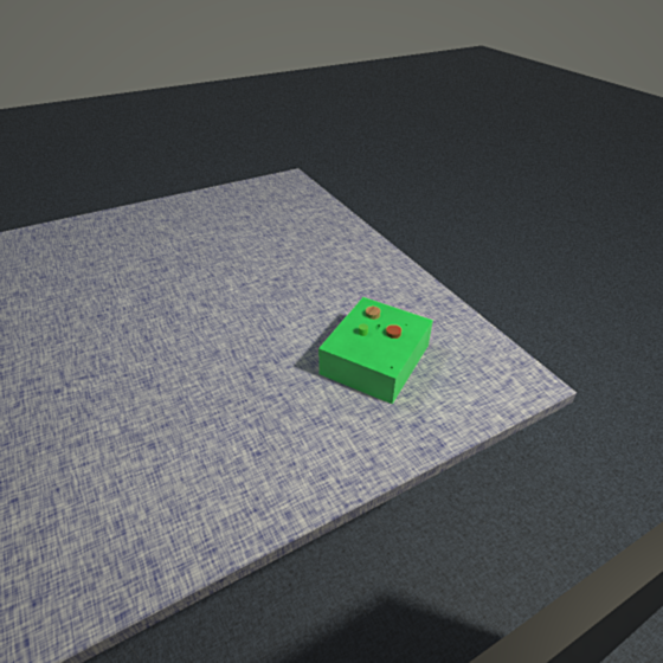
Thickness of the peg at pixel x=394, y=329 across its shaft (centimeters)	2.7
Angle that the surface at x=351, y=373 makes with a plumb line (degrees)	0
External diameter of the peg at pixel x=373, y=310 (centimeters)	2.7
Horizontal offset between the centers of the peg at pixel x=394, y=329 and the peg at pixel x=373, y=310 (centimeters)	6.4
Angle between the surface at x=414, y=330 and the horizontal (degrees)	0
